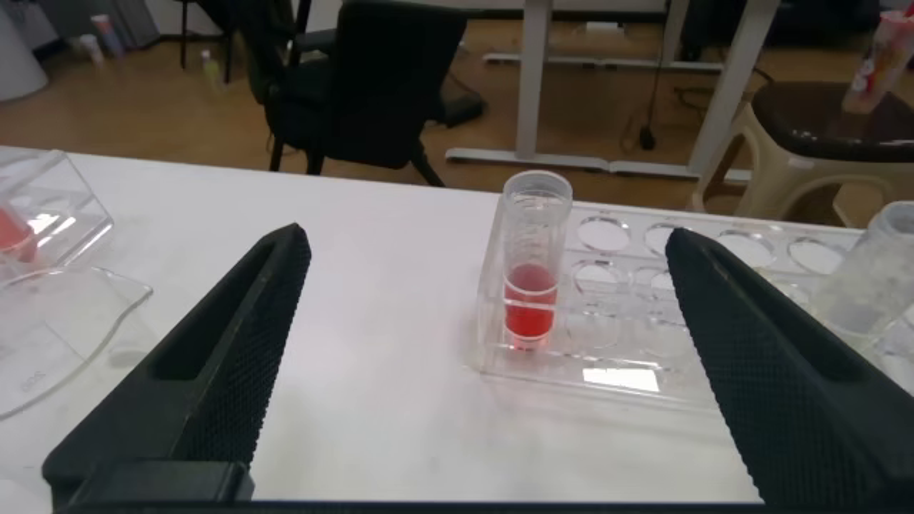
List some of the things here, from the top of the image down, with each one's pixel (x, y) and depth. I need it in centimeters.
- clear plastic cup: [891, 49], 86.8 cm
- yellow bottle: [212, 70], 213.3 cm
- black office chair: [370, 103], 93.5 cm
- black office chair: [461, 104], 194.2 cm
- beige plastic stool: [800, 142], 91.4 cm
- clear plastic cup: [536, 204], 20.9 cm
- clear plastic cup: [873, 287], 19.4 cm
- clear plastic cup: [69, 336], 31.2 cm

